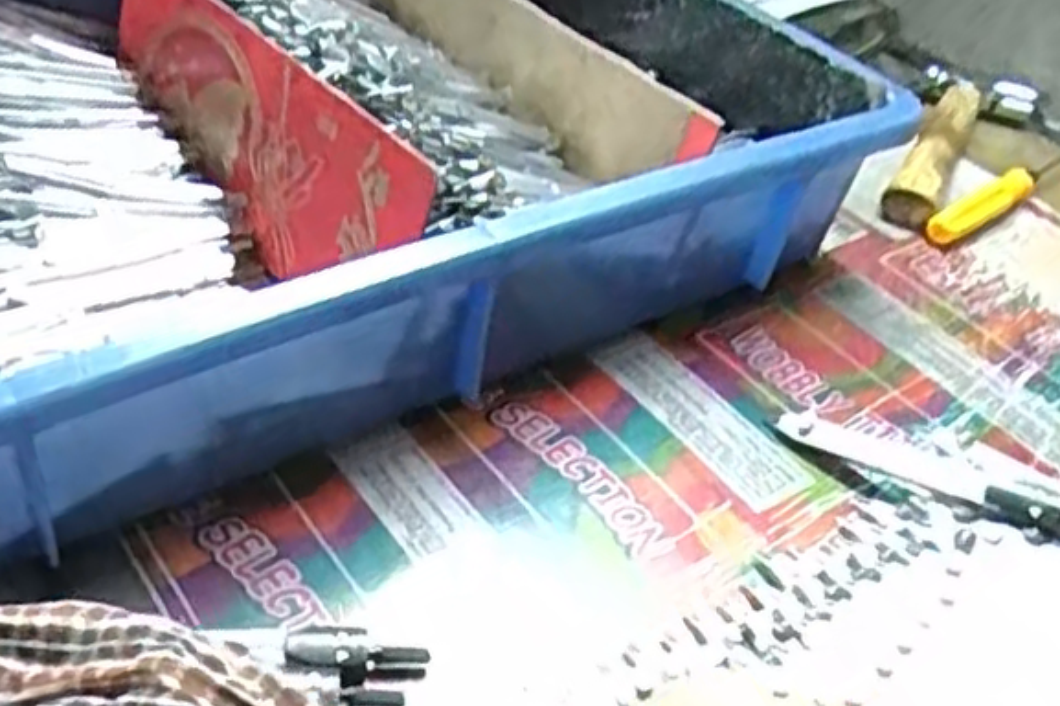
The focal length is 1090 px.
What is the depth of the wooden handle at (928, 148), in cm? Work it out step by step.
Edge pixels: (972, 83), (897, 226)
True size: about 8.1 cm
Apparent size = sqrt((972 - 897)^2 + (226 - 83)^2) = 161 px
Distance from the camera = focal length * true size / apparent size = 1090 * 8.1 / 161 = 54.8 cm
